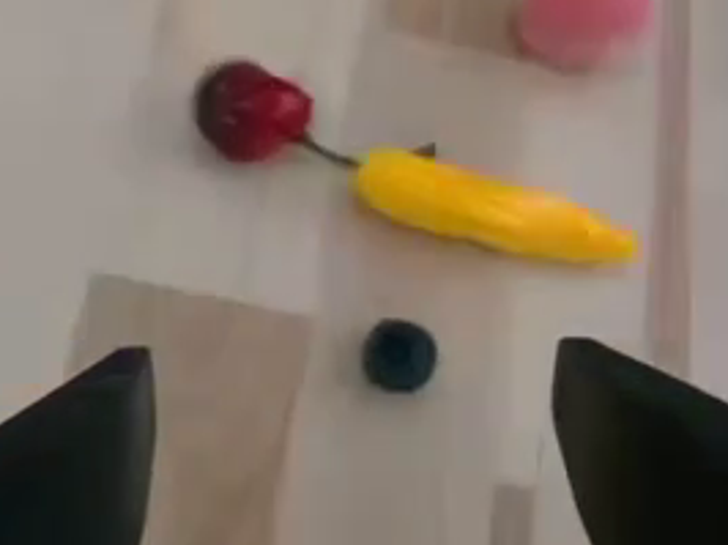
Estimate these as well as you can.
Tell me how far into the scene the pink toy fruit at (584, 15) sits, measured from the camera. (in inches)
7.9 inches
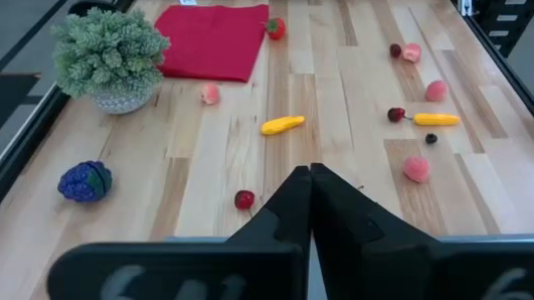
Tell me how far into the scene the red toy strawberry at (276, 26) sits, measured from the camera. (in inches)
24.2 inches
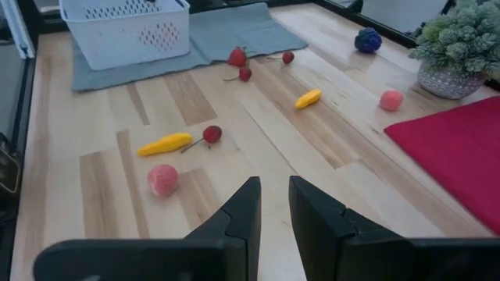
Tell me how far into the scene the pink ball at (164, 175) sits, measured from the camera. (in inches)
9.9 inches
